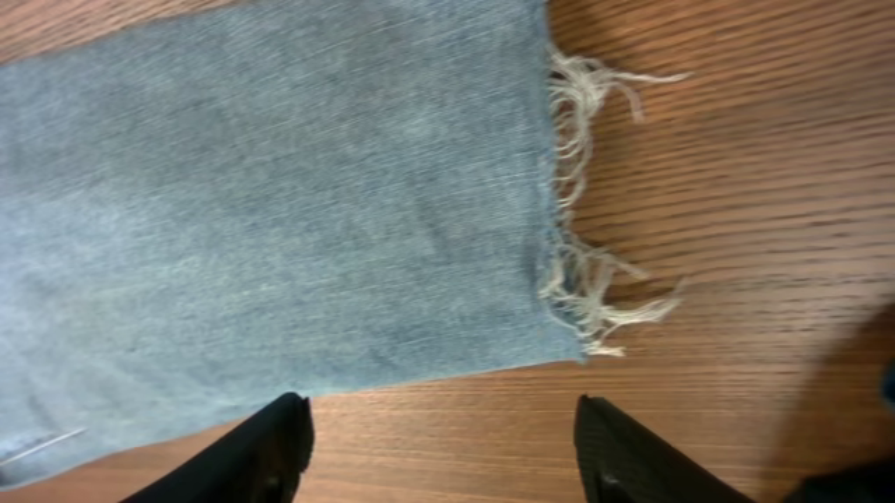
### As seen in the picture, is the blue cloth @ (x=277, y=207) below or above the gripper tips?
The blue cloth @ (x=277, y=207) appears above the gripper tips in the picture.

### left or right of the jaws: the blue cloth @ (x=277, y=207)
Going by the photo, left.

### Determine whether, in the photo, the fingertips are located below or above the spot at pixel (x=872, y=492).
In the photo, the fingertips are above the spot at pixel (x=872, y=492).

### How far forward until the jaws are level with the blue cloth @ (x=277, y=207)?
Something like 7.8 cm.

